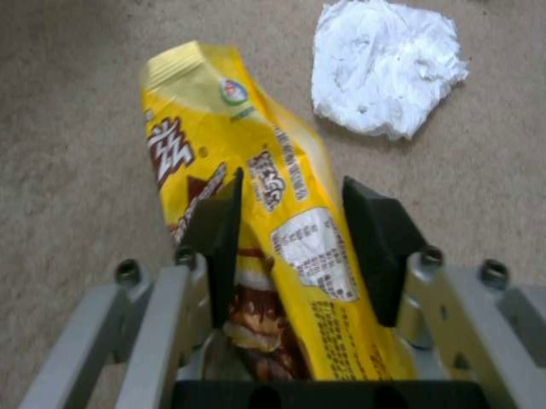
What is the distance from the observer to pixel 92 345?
0.202 ft

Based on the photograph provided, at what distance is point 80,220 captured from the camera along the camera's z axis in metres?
0.132

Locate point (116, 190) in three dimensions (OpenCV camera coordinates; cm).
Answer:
(-8.0, -0.5, 14.2)

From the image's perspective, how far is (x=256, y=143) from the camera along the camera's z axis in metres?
0.124

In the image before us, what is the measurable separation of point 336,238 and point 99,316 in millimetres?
80

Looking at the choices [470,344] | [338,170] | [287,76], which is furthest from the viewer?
[287,76]

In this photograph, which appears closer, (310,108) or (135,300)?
(135,300)

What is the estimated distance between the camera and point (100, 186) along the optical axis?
142 mm

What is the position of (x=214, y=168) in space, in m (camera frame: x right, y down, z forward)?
(-0.025, -0.012, 0.119)

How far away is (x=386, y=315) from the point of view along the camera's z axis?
0.299ft

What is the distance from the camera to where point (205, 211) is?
0.324ft

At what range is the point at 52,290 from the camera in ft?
0.384

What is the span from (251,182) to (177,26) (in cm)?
14.7

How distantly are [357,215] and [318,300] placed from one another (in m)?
0.030

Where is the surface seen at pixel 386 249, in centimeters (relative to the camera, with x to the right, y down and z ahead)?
(3.6, 1.1, 8.8)

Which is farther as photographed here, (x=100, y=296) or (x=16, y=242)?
(x=16, y=242)

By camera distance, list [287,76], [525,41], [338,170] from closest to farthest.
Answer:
[338,170] < [287,76] < [525,41]

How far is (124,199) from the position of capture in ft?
0.461

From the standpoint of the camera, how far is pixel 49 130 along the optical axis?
152mm

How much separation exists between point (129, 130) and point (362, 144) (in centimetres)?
14.2

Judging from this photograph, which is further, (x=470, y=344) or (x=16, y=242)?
(x=16, y=242)

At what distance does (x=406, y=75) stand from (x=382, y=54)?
0.023 metres

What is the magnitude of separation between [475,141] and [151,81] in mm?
218
